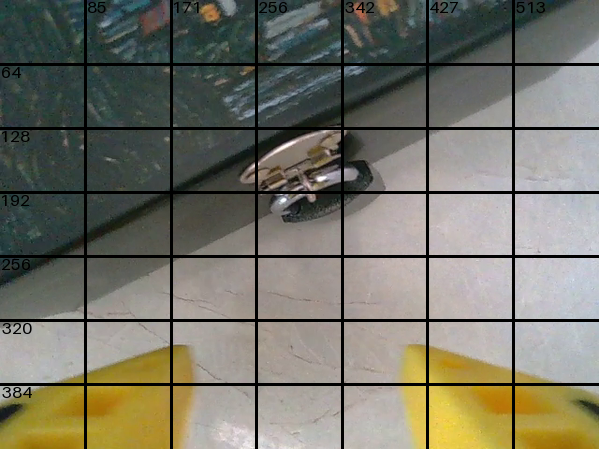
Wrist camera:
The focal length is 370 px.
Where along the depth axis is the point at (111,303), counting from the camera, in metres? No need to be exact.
roughly 0.15 meters
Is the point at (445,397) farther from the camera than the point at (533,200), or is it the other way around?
the point at (533,200)
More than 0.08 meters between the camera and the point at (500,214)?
yes
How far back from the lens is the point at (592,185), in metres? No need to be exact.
roughly 0.14 meters
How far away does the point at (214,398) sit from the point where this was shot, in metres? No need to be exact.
roughly 0.15 meters
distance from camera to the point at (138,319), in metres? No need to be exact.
roughly 0.15 meters
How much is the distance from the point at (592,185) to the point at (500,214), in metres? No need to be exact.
roughly 0.04 meters
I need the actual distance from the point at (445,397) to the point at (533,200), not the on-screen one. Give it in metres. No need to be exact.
roughly 0.11 meters
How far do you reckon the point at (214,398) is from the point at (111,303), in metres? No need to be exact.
roughly 0.06 meters
